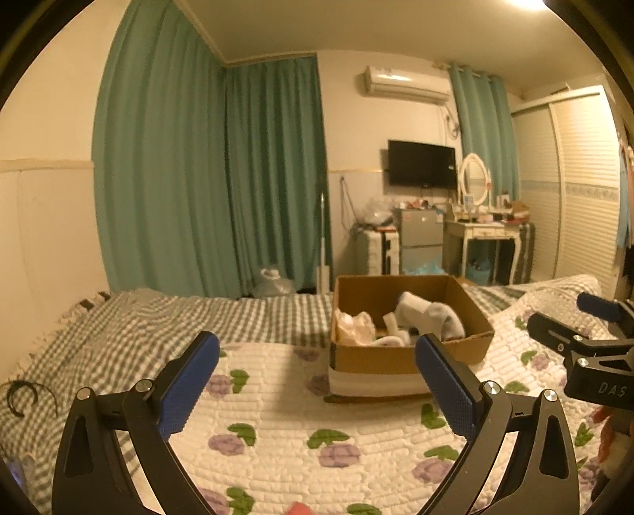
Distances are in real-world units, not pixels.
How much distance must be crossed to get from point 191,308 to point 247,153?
1.862 metres

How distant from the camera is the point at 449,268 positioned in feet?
6.725

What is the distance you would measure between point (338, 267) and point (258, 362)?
192.7 centimetres

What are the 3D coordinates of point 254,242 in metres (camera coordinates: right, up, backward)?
(-0.550, 0.216, -2.170)

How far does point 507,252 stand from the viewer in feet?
6.306

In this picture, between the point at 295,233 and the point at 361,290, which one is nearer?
the point at 361,290

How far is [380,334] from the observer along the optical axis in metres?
0.383

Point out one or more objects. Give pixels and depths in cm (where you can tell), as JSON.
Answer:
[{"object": "cream lacy cloth", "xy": [355, 329], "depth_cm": 32.7}, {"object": "grey checked blanket", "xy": [119, 329], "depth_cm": 29.5}, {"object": "brown cardboard box", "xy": [472, 349]}]

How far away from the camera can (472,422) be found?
0.172 feet

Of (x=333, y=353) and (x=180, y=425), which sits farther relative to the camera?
(x=333, y=353)

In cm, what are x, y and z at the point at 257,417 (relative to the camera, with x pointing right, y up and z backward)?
(-6.8, -17.9, -24.4)

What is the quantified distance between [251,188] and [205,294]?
3.404ft

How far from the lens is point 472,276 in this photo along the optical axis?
1840 mm

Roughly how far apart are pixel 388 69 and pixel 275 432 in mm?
2603

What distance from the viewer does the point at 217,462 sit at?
18.2 cm

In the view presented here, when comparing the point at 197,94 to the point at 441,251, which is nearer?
the point at 197,94

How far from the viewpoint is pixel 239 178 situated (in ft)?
6.554

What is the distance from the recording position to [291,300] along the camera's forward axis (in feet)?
1.720
